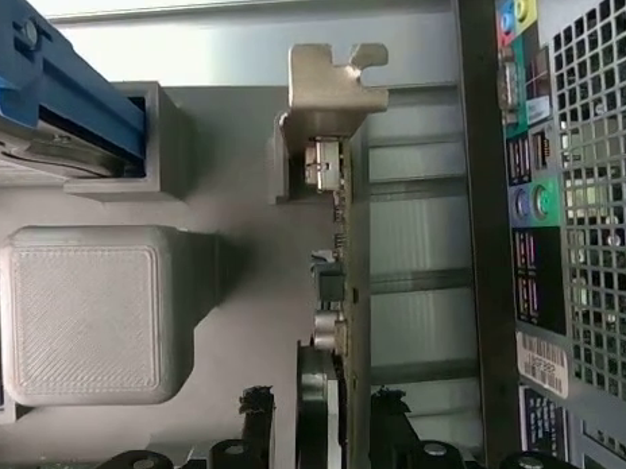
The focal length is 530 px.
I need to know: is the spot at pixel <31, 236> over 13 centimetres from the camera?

nope

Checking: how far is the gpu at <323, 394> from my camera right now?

15.0 centimetres

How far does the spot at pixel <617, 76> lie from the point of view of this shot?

14.4 centimetres

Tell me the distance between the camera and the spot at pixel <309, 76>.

10.3 centimetres

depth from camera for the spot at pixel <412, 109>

23.0 centimetres

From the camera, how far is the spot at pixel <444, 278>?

23.1 centimetres

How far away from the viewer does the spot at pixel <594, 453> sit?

19.7 centimetres

